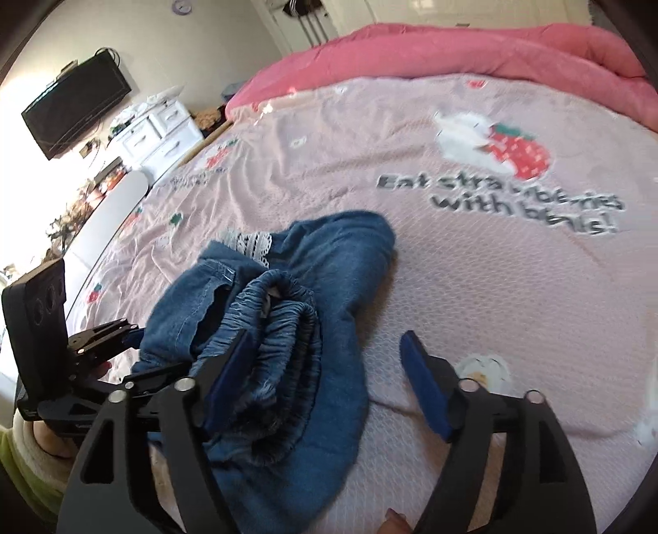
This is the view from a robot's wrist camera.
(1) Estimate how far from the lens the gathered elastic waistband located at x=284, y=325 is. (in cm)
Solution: 12.4 centimetres
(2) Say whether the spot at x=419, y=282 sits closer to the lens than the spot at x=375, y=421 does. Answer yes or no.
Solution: no
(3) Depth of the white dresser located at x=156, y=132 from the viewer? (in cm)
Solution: 111.8 centimetres
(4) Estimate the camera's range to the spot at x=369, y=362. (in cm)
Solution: 14.1 centimetres
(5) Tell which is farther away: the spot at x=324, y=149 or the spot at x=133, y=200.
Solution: the spot at x=133, y=200
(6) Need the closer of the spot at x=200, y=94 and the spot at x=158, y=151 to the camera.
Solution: the spot at x=158, y=151
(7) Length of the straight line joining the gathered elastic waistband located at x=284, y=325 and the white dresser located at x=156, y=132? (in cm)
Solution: 167.6 centimetres
